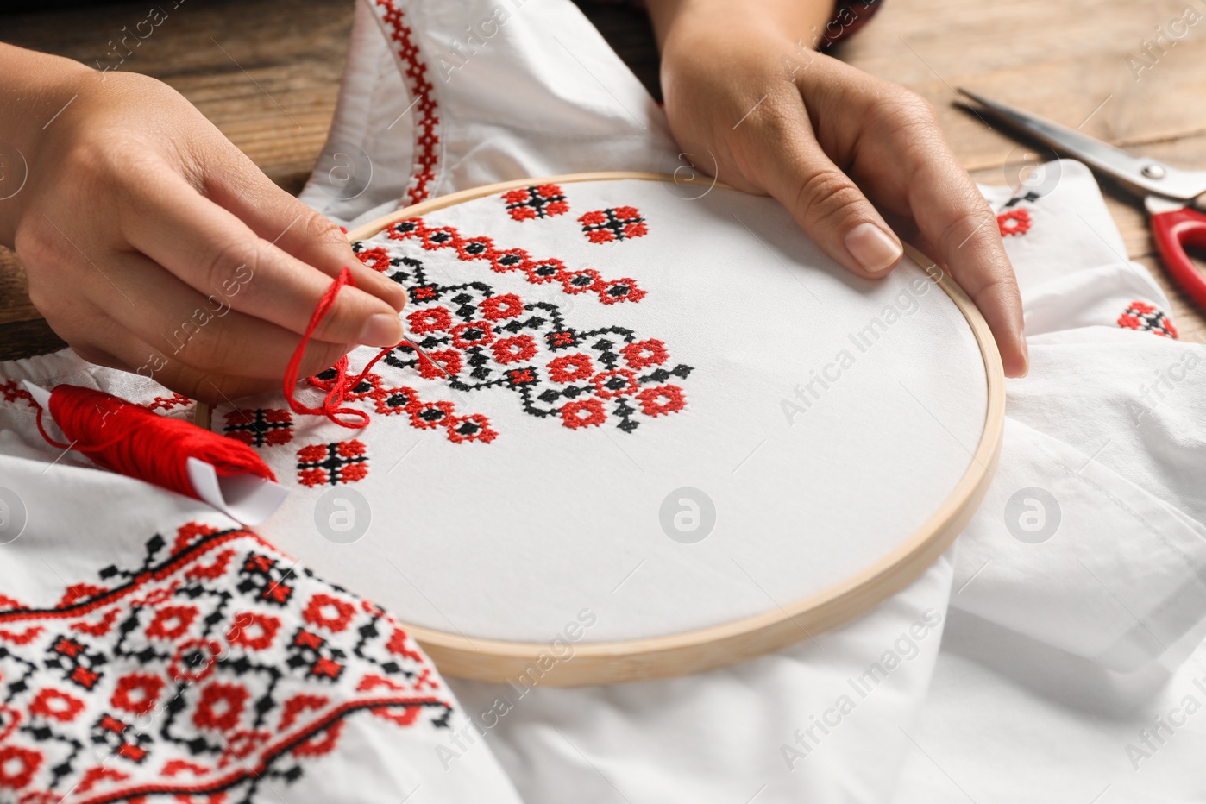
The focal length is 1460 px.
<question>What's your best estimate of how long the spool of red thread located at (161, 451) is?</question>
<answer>around 7.4 cm</answer>
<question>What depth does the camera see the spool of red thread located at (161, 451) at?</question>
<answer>around 37.8 cm</answer>
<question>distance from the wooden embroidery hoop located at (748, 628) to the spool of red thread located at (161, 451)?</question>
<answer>around 15.5 cm</answer>
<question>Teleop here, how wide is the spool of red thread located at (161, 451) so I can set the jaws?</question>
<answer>around 1.8 cm</answer>
